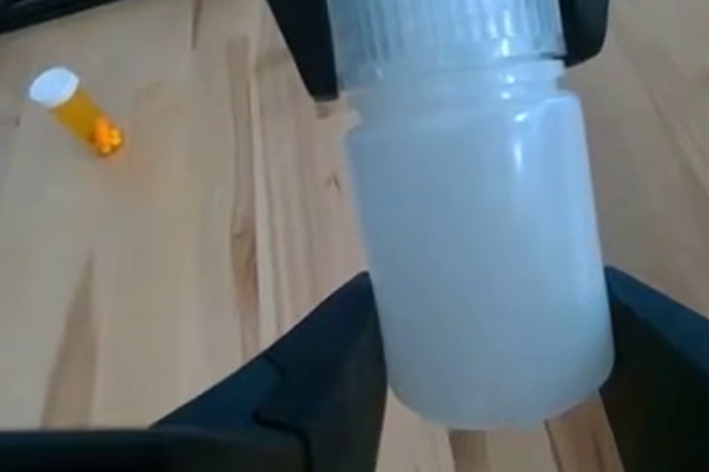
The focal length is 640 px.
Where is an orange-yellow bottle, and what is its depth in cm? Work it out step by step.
Position in the image: (58, 94)
Opposite edges: (40, 76), (122, 144)
Span in the image = sqrt((122 - 40)**2 + (144 - 76)**2) = 107 px
Actual span ~ 6.4 cm
Depth = focal length * actual span / span in the image = 640 * 6.4 / 107 = 38.3 cm
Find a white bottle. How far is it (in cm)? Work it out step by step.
Position in the image: (469, 163)
Opposite edges: (357, 199), (588, 162)
Span in the image = sqrt((588 - 357)**2 + (199 - 162)**2) = 234 px
Actual span ~ 3.3 cm
Depth = focal length * actual span / span in the image = 640 * 3.3 / 234 = 9.0 cm
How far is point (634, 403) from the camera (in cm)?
8.6
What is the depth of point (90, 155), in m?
0.430
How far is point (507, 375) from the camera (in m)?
0.085
